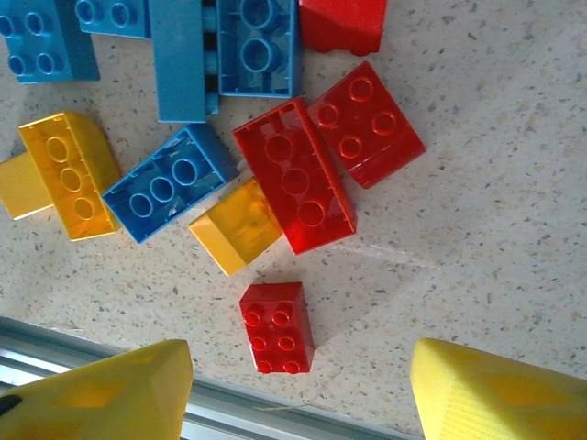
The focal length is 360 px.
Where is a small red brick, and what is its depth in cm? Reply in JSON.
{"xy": [277, 326], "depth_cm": 19.3}
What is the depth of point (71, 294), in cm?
24.5
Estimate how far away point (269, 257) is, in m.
0.201
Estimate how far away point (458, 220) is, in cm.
17.2
